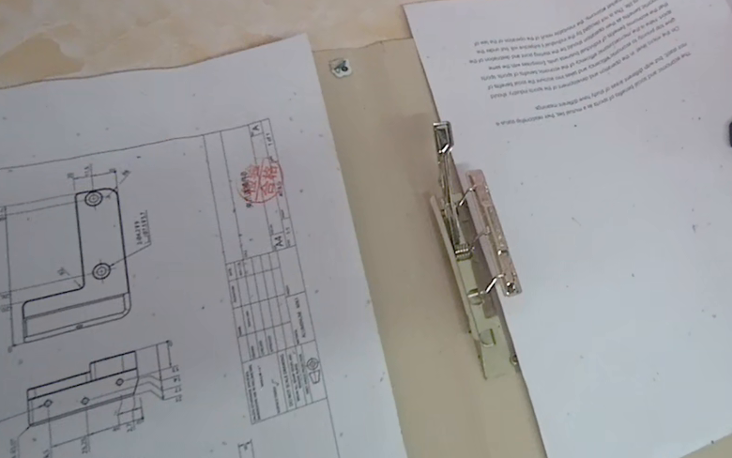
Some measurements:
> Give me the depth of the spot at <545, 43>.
approx. 41.2 cm
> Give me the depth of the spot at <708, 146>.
approx. 38.7 cm
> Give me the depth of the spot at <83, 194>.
approx. 37.0 cm
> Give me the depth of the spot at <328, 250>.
approx. 36.0 cm
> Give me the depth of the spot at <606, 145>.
approx. 38.5 cm
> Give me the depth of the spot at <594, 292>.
approx. 35.2 cm
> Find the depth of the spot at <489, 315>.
approx. 34.7 cm
